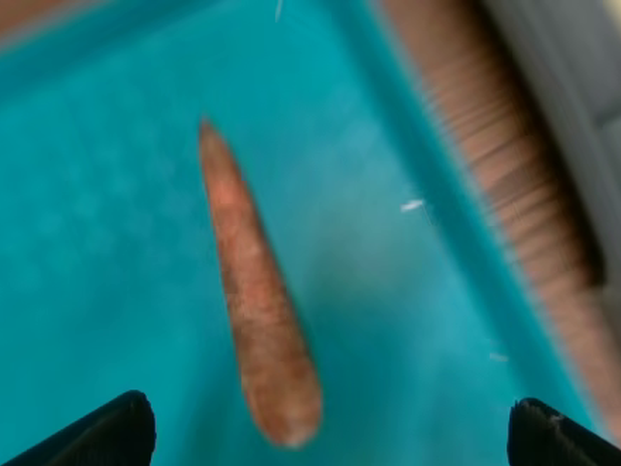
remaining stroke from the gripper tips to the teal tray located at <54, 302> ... 9.2 centimetres
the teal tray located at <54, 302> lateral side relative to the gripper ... Left
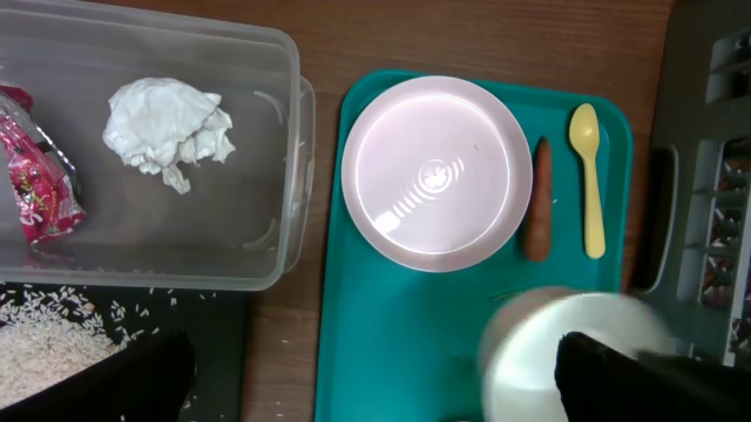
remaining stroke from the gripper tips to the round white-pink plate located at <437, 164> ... 29.3 centimetres
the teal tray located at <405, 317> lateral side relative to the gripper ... Right
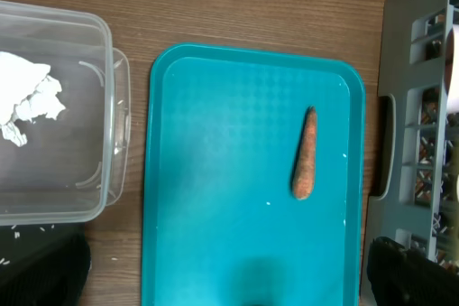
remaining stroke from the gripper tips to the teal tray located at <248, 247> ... 22.3 centimetres
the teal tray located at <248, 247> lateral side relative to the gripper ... Right
